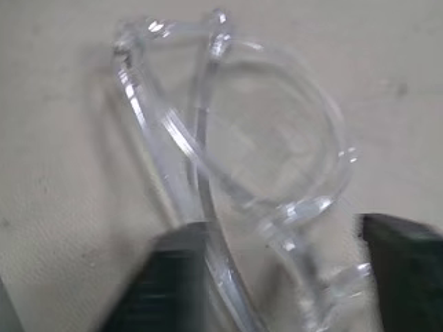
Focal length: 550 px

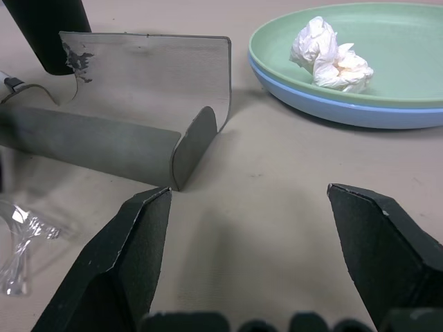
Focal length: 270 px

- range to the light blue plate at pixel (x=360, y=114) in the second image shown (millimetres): 155
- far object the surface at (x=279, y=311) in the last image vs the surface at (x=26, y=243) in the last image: surface at (x=26, y=243) in the last image
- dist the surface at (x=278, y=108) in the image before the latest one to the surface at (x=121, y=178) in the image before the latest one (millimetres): 40
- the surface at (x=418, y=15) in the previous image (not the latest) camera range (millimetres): 140
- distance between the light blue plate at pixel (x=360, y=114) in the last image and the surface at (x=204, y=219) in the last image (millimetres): 106
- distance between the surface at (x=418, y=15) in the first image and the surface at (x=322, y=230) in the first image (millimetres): 64
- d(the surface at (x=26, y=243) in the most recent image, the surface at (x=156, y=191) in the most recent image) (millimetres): 90
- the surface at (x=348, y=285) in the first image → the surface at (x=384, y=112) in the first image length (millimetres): 43
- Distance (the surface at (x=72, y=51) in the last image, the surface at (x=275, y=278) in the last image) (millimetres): 228
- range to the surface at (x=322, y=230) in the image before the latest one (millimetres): 120
